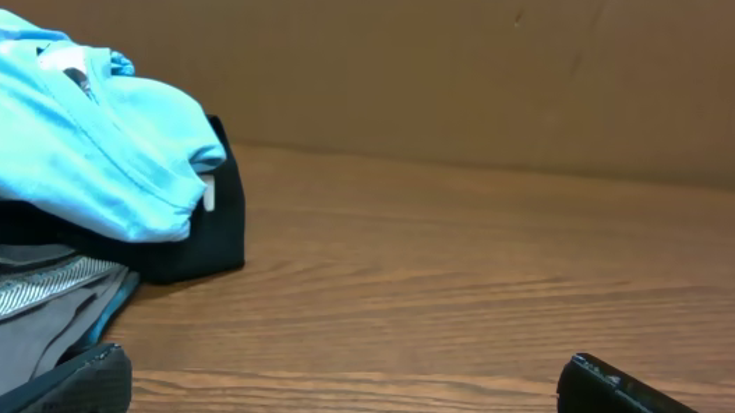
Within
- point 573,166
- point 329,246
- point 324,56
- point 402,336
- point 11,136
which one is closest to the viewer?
point 11,136

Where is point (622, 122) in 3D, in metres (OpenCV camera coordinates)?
(0.360, -0.119, 0.651)

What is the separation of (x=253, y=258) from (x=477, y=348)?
0.200 metres

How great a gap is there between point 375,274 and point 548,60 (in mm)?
376

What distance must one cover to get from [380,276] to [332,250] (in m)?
0.053

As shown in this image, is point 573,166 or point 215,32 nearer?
point 215,32

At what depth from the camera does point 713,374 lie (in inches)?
14.33

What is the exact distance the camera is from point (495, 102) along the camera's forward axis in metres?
0.608

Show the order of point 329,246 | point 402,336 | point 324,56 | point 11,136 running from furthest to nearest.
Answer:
point 324,56 > point 329,246 > point 402,336 > point 11,136

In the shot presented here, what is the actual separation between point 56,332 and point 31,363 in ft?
0.068

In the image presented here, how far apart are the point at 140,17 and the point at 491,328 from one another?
19.16 inches

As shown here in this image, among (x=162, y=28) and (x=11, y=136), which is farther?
(x=162, y=28)

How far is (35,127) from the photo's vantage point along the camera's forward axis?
253 mm

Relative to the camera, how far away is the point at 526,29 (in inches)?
21.89

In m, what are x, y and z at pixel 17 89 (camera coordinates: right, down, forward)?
(-0.207, -0.069, 0.258)

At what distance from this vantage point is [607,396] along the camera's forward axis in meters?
0.081

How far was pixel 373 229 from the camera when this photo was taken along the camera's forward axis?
46.8cm

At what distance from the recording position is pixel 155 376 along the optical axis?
0.907 ft

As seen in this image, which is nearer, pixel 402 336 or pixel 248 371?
pixel 248 371

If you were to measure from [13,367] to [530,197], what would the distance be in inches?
21.79

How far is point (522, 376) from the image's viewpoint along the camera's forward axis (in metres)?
0.329

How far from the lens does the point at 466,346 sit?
0.345m

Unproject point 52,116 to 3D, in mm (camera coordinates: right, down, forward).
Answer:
(-193, -55, 268)
